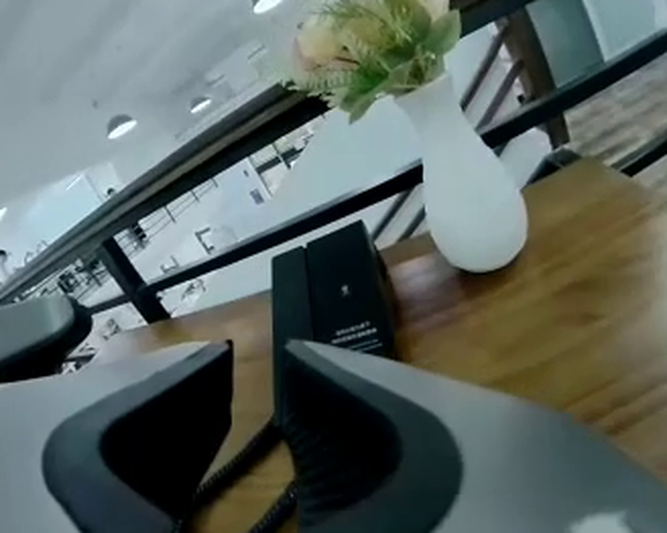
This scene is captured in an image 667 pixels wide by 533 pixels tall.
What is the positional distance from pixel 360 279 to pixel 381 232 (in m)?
1.784

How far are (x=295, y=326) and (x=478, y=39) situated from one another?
2.405 meters

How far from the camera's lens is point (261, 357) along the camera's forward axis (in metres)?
0.496

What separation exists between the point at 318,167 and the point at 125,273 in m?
1.619

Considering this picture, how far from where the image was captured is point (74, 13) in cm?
224.4

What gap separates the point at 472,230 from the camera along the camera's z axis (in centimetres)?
38.0

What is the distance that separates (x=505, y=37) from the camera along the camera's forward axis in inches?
63.78

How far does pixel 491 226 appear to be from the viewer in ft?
1.217

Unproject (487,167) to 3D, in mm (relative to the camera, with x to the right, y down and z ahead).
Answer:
(183, -107, 342)

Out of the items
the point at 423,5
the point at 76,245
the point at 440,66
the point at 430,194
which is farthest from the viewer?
the point at 76,245

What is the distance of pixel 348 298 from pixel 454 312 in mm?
135

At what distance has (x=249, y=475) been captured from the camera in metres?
0.326

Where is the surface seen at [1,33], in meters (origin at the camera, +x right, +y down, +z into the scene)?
(-3.998, -2.691, 1.643)

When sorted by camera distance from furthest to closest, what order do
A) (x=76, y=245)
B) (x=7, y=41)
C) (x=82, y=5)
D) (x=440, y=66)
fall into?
(x=82, y=5) > (x=7, y=41) > (x=76, y=245) > (x=440, y=66)

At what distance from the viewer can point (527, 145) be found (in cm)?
202.9

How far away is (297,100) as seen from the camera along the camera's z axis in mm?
500

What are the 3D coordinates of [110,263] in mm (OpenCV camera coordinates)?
(-674, 18, 796)

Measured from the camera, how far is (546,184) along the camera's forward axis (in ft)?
1.601

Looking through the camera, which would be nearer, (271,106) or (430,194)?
(430,194)

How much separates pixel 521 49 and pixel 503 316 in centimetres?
213.2

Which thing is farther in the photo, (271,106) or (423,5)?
(271,106)

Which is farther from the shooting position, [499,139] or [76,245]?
[76,245]

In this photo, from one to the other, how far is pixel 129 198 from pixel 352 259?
2.010 ft
